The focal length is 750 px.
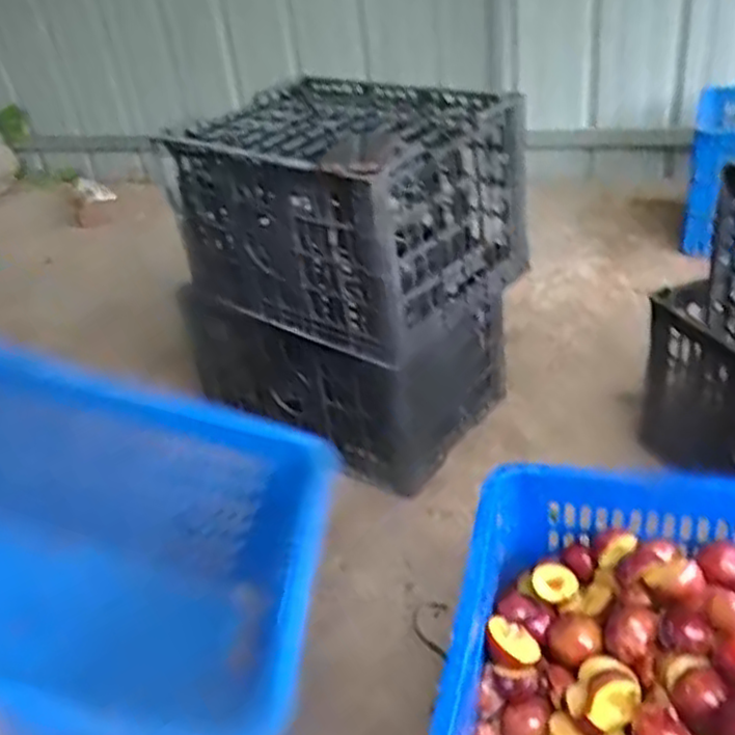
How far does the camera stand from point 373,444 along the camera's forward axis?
137.1 centimetres

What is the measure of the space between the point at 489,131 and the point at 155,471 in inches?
26.91

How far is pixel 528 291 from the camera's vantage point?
169.9cm

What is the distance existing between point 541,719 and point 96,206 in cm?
227.0

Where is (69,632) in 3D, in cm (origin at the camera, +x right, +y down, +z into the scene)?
(-43.4, 38.6, 108.9)

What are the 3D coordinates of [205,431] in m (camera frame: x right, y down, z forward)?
(-0.197, 0.078, 0.910)

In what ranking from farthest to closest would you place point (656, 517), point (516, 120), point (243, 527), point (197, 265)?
point (197, 265)
point (516, 120)
point (243, 527)
point (656, 517)

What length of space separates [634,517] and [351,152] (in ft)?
2.82

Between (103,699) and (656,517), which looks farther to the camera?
(103,699)

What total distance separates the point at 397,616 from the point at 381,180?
618 millimetres

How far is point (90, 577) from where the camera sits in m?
1.07

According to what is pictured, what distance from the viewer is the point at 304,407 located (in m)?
1.33

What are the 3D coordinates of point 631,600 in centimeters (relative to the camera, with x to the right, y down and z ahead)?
(25.9, 22.8, 73.3)

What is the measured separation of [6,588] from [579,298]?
1339mm

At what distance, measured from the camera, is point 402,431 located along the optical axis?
1.36 meters

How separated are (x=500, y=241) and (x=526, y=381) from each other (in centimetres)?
35.7

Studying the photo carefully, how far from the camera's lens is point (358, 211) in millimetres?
991

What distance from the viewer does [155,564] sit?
1054mm

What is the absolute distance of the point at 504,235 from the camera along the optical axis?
3.981 ft

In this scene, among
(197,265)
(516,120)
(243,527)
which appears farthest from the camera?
(197,265)

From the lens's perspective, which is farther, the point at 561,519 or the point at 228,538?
the point at 228,538

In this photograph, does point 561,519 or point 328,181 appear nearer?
point 561,519

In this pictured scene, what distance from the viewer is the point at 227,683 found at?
1.05m
